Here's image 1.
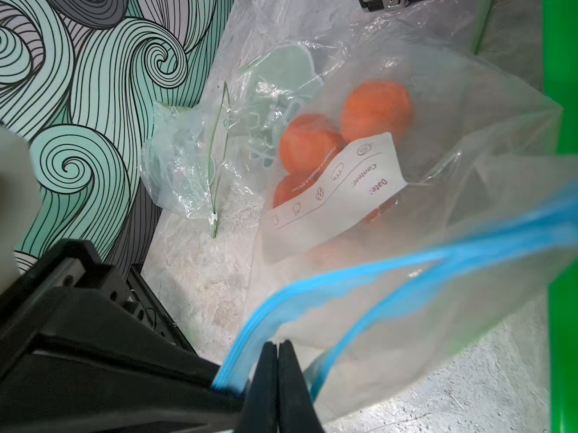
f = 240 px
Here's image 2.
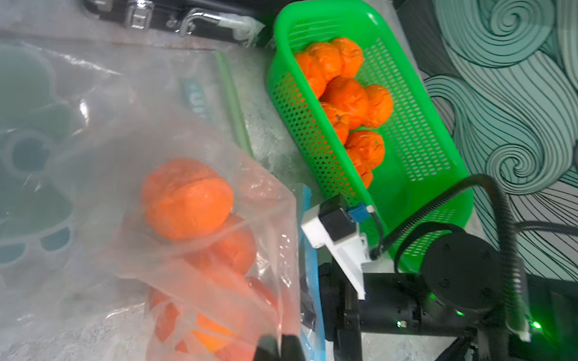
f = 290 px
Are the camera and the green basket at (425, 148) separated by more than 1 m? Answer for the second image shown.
Nope

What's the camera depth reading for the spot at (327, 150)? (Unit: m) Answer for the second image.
~0.381 m

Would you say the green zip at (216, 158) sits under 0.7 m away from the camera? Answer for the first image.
Yep

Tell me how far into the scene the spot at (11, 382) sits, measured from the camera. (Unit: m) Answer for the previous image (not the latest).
~0.069 m

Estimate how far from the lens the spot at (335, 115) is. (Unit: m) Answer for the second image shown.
~0.401 m

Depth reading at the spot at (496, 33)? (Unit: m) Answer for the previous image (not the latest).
~0.246 m

